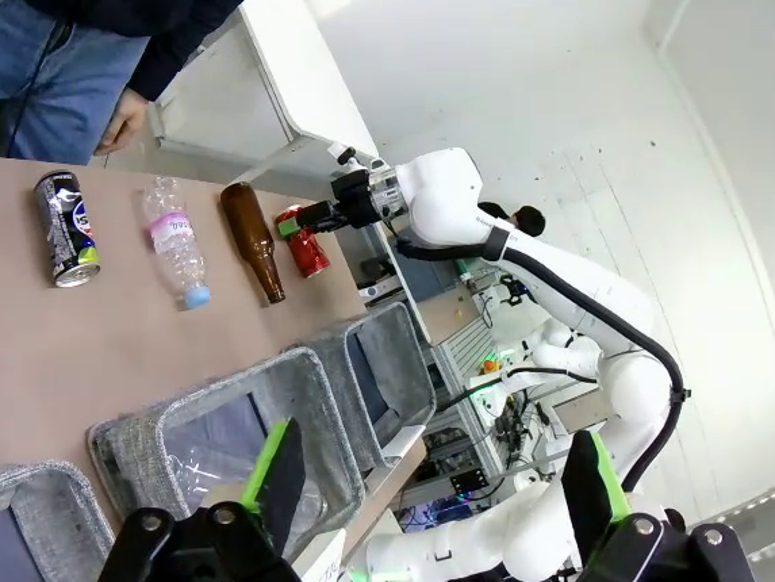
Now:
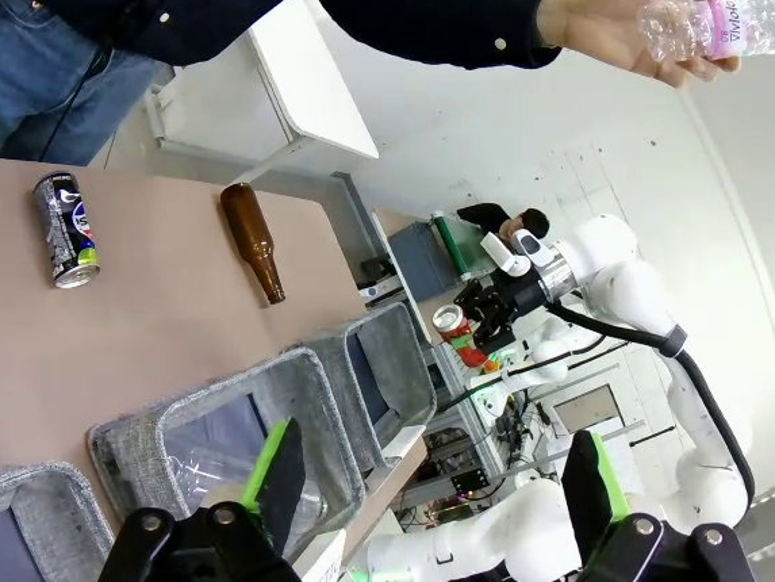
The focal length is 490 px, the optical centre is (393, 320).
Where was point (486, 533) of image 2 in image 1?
[485, 534]
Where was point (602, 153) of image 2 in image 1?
[602, 154]
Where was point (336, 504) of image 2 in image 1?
[335, 503]
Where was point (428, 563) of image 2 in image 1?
[427, 563]
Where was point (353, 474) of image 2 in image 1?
[353, 474]
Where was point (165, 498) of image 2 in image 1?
[165, 498]
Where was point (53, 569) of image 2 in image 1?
[53, 568]
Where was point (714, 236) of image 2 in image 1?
[714, 237]
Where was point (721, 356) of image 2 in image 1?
[720, 357]
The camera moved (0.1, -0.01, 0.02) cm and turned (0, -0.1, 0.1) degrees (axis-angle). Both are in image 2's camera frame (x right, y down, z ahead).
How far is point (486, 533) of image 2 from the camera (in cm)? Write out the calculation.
Match in image 1: (485, 534)
Lens distortion: too large to triangulate
Depth ≈ 80.1 cm
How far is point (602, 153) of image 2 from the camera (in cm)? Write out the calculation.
Match in image 1: (602, 154)
Lens distortion: too large to triangulate
Depth ≈ 233.5 cm
